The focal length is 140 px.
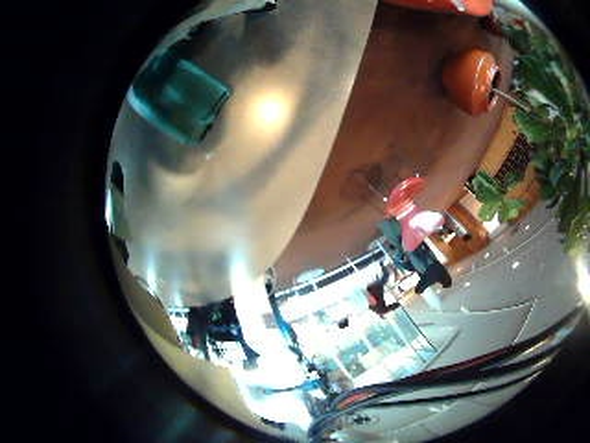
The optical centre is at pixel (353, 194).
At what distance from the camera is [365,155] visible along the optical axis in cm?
121.3

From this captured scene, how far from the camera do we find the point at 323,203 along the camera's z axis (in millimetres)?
1354

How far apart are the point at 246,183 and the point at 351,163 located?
1130 mm

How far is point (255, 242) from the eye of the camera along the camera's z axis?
13.6cm

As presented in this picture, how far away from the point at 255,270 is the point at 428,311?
6724 millimetres

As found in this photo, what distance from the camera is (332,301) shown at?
11.715ft

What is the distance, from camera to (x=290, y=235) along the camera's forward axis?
0.538 ft

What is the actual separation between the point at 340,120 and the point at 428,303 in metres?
6.878

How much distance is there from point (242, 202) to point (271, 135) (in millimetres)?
64

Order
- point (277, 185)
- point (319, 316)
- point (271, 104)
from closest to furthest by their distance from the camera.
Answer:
point (271, 104) < point (277, 185) < point (319, 316)

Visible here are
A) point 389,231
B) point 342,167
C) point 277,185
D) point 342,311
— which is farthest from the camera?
point 342,311

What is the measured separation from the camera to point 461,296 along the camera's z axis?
3.116m

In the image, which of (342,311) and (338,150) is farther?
(342,311)

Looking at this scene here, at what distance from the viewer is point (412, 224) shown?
1196 mm

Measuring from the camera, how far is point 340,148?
3.370 ft

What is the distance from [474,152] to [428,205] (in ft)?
6.972

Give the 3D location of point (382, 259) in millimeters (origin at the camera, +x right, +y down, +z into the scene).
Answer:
(741, 1692, 3414)

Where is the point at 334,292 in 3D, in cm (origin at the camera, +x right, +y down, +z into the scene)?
(-53.5, 262.2, 323.2)

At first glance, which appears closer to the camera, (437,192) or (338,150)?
(338,150)

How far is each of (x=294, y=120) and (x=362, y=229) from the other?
2261 millimetres

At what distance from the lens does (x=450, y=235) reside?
21.648 feet

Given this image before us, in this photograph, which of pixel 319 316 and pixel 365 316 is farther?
pixel 365 316

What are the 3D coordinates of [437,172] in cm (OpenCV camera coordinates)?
(159.7, -43.2, 238.6)
